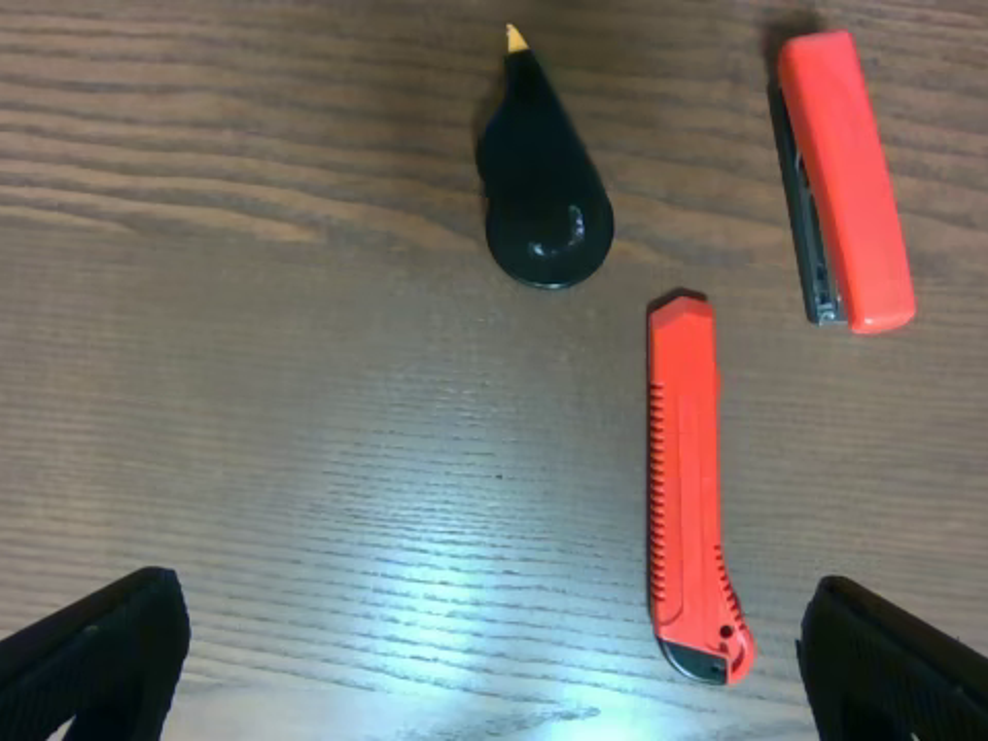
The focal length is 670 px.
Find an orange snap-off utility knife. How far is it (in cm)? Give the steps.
Position in the image: (702, 630)
Endpoints: (662, 308), (711, 682)
Size in pixels = sqrt((711 - 662)**2 + (682 - 308)**2) = 377 px
Physical size ~ 14.4 cm
Distance = focal length * physical size / size in pixels = 670 * 14.4 / 377 = 25.6 cm
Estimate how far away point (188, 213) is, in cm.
26.2
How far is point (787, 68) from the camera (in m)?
0.23
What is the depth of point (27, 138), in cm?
26.2
